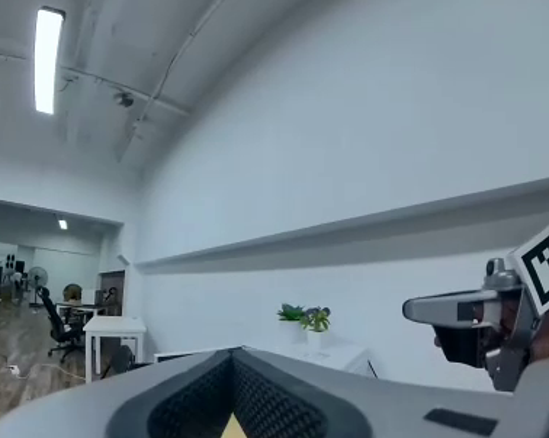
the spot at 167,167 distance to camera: 2.40m
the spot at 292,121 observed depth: 1.17m
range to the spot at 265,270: 1.29m
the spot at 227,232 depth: 1.33m
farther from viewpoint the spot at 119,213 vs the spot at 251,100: The spot at 119,213
